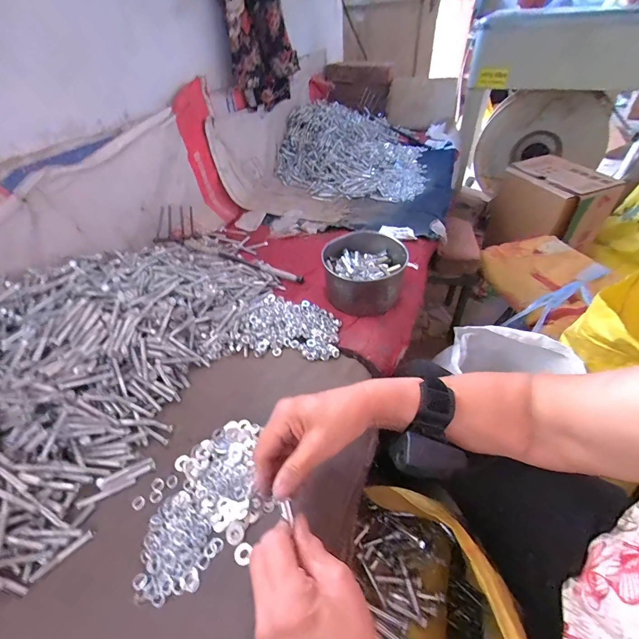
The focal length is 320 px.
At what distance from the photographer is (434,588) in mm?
393

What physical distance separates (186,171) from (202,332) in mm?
428

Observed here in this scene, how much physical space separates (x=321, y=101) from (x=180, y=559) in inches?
51.14

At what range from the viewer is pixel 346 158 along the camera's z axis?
101.1 centimetres

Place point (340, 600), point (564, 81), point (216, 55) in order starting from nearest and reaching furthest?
point (340, 600), point (216, 55), point (564, 81)

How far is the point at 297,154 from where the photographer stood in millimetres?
1026

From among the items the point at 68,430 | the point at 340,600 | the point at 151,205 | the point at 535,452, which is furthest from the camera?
the point at 151,205

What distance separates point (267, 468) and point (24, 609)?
0.795 feet

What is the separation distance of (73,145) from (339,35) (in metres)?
1.24

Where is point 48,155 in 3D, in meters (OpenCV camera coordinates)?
(-0.406, -0.246, 0.486)

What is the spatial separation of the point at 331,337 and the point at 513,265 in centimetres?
71.5

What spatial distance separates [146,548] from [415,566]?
31.6 centimetres

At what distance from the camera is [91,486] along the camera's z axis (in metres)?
0.35

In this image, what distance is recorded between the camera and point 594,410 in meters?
0.27

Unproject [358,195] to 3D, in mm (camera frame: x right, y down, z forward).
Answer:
(107, -339, 890)

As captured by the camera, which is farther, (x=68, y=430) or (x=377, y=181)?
(x=377, y=181)

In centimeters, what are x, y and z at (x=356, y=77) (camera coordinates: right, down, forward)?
(13.3, -86.1, 115.5)

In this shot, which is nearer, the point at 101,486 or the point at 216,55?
the point at 101,486

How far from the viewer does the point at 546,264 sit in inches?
36.88

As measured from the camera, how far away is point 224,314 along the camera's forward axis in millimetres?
527

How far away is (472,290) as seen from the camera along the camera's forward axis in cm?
94.3

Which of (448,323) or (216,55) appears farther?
(448,323)

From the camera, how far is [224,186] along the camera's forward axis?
838 millimetres
